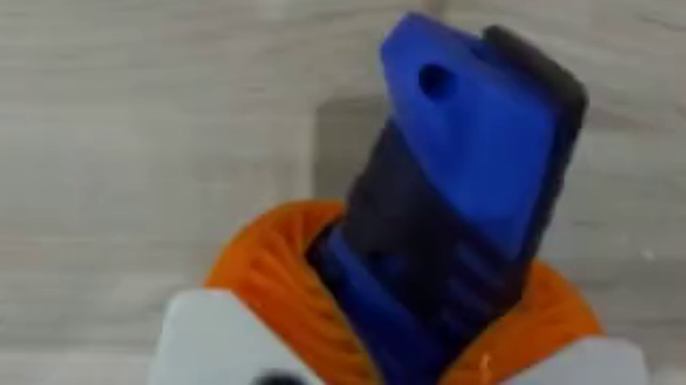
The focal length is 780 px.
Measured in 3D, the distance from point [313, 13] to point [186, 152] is 60 millimeters.
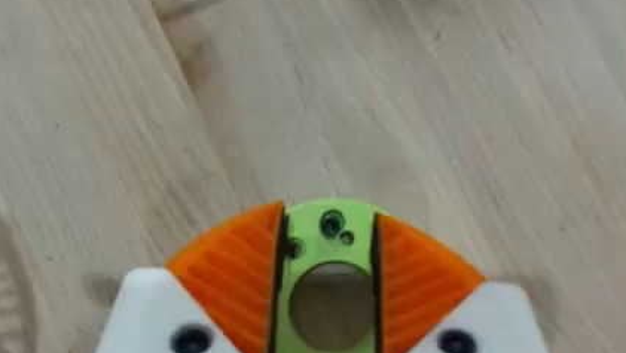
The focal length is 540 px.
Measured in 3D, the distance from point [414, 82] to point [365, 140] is 37 millimeters.
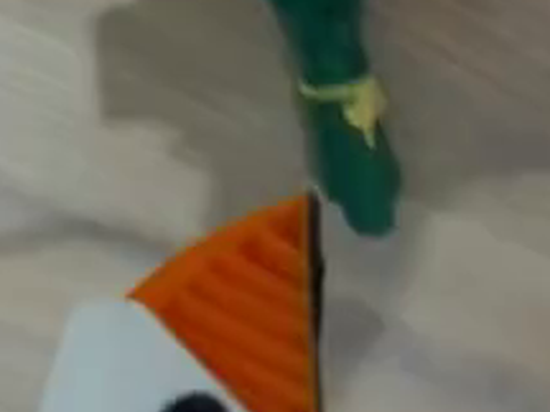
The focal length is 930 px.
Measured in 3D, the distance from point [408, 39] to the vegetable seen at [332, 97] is 36 millimeters.
